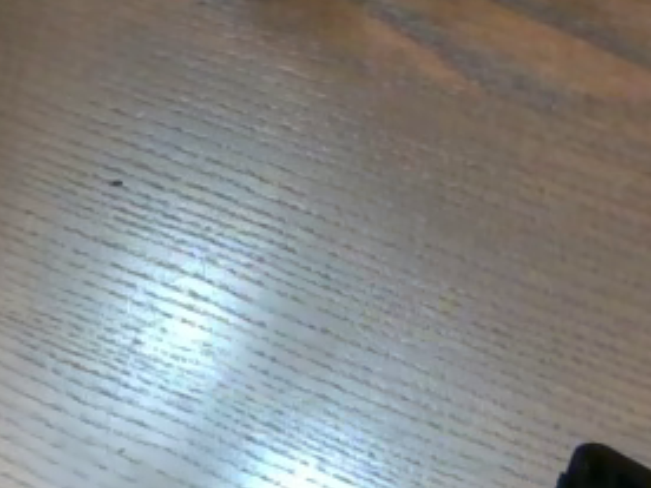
What's the range from the camera to the spot at pixel 567,427?
A) 1.518 metres
B) 0.807 metres
C) 0.228 metres
D) 0.429 metres
Answer: C
Which is further off, the spot at pixel 88,427 or the spot at pixel 20,86?
A) the spot at pixel 20,86
B) the spot at pixel 88,427
Answer: B
Between the spot at pixel 248,166 and the spot at pixel 567,427, how far is it?
A) 0.069 metres
B) 0.311 metres
C) 0.114 metres
D) 0.188 metres
Answer: C
What's the z-distance of the spot at pixel 248,166 from the camera?
A) 0.210 metres
B) 0.968 metres
C) 2.078 metres
D) 0.451 metres
Answer: A
